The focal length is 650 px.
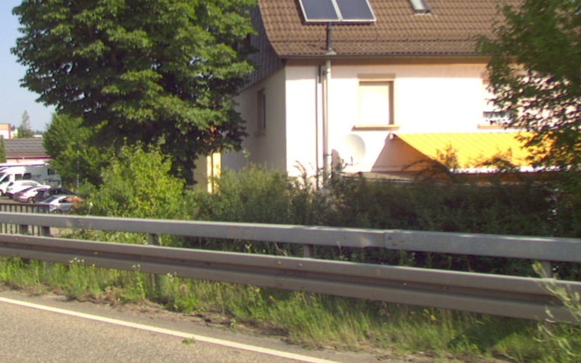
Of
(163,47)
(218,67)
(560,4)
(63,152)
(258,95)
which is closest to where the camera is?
(560,4)

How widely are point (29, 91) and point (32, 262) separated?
10.9 metres

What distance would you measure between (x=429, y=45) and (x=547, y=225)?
13.0m

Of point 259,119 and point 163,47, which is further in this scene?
point 259,119

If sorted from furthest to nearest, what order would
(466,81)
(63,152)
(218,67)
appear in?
1. (63,152)
2. (466,81)
3. (218,67)

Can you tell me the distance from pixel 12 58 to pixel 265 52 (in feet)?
25.0

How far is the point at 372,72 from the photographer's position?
1850cm

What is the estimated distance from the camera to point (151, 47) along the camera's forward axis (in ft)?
53.9

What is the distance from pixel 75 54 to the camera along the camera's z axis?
17247mm

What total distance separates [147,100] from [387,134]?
6727 millimetres

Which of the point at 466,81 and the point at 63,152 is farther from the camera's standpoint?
the point at 63,152

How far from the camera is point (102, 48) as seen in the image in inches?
694

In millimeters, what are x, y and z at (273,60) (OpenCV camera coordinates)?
(-498, -3234, 17922)

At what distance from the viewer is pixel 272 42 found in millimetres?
18907

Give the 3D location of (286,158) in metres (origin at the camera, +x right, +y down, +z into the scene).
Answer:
(-0.15, -0.63, 18.11)

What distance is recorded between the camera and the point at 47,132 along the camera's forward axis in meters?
56.7

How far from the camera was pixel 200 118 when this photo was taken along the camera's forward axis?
19.1m

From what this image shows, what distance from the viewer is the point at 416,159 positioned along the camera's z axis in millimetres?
19031

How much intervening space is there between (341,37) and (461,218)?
1295cm

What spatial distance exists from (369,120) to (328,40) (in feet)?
8.51

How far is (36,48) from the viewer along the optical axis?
54.7 feet

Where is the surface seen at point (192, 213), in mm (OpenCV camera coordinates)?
(-1345, 438, 8853)

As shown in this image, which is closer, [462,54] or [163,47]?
[163,47]
